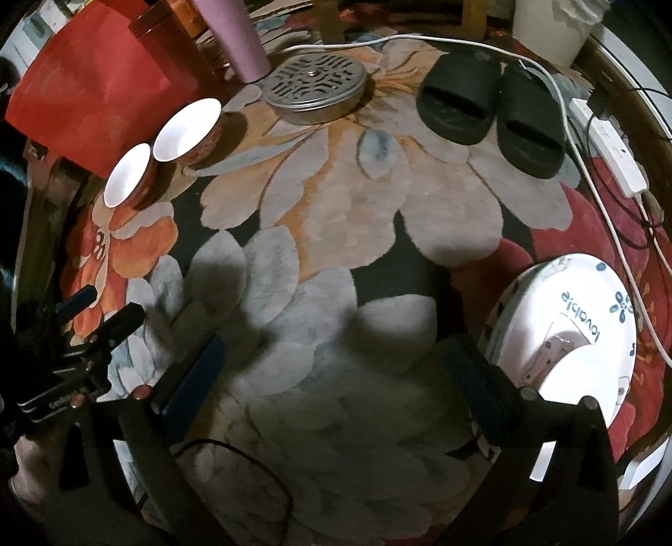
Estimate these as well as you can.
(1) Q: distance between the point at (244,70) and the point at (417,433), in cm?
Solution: about 53.1 centimeters
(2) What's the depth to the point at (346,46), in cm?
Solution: about 32.6 centimeters
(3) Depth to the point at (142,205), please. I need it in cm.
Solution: about 31.6 centimeters
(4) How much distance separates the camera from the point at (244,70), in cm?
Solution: about 31.5 centimeters
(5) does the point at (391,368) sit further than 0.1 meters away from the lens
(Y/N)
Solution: Y
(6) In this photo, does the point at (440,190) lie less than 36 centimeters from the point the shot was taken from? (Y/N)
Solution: Y
